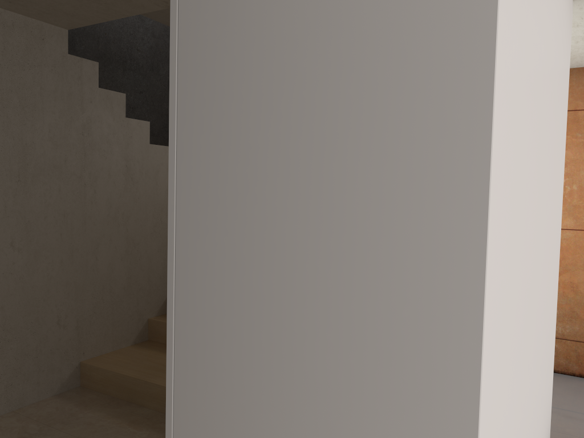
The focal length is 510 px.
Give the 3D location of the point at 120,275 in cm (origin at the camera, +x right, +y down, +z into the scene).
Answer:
(-133, 44, 392)

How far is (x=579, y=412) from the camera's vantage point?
349 centimetres

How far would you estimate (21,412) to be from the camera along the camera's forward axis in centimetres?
320

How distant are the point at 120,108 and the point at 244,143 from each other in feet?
10.7

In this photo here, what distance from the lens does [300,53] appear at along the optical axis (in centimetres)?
84

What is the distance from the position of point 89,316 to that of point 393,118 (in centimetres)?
347

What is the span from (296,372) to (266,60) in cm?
54

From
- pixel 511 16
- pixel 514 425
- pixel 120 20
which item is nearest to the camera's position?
pixel 511 16

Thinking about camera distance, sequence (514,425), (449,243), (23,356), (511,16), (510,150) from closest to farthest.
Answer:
1. (449,243)
2. (511,16)
3. (510,150)
4. (514,425)
5. (23,356)

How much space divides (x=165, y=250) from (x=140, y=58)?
203 cm

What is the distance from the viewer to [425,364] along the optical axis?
0.75m

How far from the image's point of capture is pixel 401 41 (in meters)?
0.75

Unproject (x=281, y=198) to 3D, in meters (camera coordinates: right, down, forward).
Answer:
(-0.02, -0.03, 0.87)

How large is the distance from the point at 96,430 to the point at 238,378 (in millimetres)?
2508

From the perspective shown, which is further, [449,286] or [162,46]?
[162,46]

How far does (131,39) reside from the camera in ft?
16.1

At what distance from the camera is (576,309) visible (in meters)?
4.16

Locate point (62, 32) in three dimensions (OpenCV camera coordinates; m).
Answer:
(-1.54, -1.25, 3.40)

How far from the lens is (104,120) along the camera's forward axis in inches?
147

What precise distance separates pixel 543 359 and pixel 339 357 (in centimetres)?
149

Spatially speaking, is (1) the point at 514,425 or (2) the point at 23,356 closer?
(1) the point at 514,425

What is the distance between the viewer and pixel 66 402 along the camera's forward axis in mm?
3374

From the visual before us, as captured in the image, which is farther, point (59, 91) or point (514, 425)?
point (59, 91)
